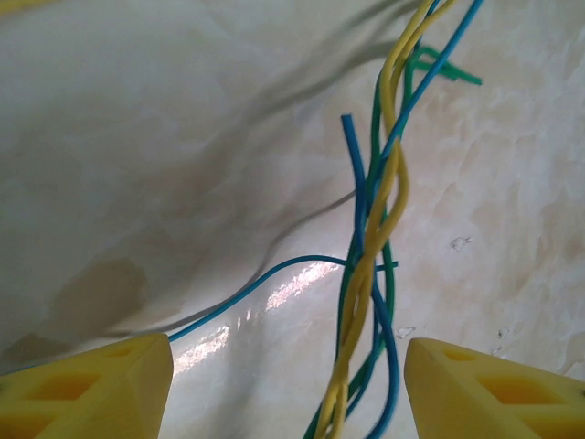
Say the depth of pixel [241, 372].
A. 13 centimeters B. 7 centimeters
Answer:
A.
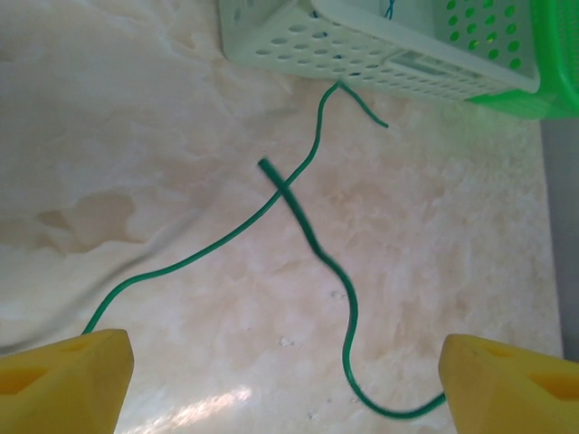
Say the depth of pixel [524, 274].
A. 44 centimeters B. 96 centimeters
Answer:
A.
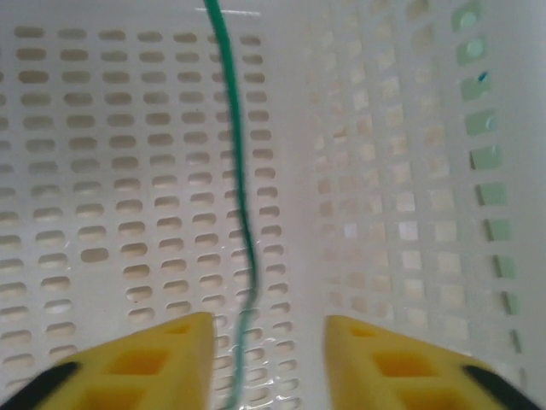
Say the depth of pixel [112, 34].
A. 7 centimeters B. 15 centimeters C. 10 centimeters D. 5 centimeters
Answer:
B.
